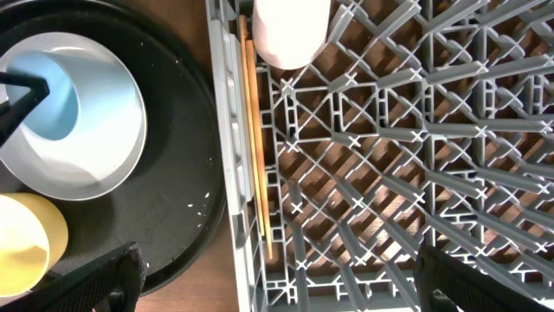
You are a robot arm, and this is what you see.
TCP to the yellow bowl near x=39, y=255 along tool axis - 19.6 cm.
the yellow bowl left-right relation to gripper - Left.
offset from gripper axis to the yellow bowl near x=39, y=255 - Left 30.1 cm, down 19.2 cm.
